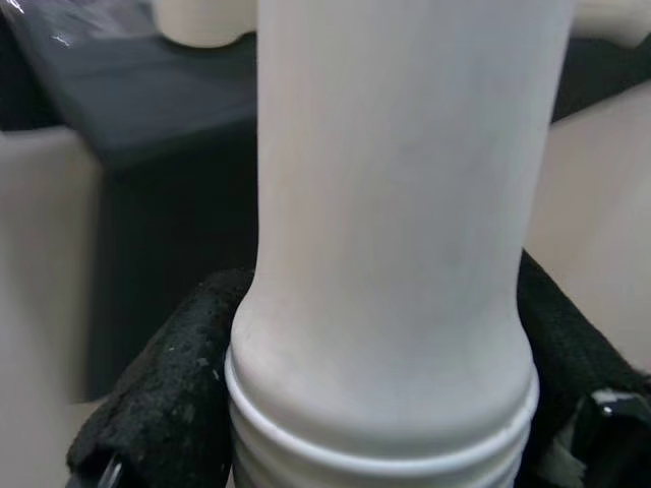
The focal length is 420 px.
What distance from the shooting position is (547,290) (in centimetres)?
6.8

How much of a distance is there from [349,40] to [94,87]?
210mm

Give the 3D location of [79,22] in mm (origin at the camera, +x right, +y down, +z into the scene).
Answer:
(-154, -134, 252)

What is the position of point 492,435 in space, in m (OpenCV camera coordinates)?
(0.022, 0.026, 0.056)

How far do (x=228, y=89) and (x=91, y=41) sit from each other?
0.296ft

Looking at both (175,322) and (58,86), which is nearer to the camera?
(175,322)

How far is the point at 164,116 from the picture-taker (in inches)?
8.18

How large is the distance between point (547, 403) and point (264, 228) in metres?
0.048

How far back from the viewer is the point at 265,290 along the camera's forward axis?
0.060 meters

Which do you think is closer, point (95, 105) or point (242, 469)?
point (242, 469)

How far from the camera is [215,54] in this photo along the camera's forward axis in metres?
0.253

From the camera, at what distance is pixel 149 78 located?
226mm

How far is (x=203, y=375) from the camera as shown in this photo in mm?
59

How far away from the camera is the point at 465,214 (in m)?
0.056

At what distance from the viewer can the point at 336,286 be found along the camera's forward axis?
0.054 metres

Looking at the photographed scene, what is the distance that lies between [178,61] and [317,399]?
243 mm

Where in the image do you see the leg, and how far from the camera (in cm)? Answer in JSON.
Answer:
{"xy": [392, 203], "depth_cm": 5.4}
